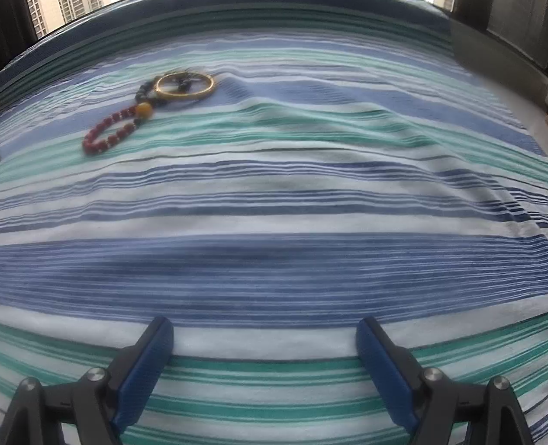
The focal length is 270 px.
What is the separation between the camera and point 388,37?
436 millimetres

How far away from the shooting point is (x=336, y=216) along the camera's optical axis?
0.497ft

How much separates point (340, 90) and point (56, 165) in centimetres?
29.6

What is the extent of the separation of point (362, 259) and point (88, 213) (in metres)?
0.179

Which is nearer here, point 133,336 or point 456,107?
point 133,336

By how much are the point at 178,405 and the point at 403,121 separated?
0.272 m

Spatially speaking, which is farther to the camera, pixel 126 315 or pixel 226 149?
pixel 226 149

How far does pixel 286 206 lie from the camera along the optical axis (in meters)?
0.156

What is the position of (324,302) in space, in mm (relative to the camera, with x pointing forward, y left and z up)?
(121, -24, -38)

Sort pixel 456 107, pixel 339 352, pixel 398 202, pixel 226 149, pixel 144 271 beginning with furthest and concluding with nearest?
pixel 456 107
pixel 226 149
pixel 398 202
pixel 144 271
pixel 339 352

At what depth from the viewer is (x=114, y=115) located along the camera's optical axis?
0.744 ft

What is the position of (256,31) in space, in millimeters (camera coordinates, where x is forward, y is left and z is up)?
(422, 30, 377)

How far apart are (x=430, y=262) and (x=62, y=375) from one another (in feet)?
0.704

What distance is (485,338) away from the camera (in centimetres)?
10.3

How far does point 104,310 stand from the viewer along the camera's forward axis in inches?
4.50

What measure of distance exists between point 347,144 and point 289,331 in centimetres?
14.4

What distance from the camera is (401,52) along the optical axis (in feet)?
1.298

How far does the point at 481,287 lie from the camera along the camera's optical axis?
4.81 inches

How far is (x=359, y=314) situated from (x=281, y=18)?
0.554 metres

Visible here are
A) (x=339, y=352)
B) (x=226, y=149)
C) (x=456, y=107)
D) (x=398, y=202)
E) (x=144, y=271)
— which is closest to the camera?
(x=339, y=352)

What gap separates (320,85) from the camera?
0.253 meters

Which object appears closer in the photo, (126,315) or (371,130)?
(126,315)

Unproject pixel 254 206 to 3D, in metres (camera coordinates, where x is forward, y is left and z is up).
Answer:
(0.155, 0.011, 0.009)
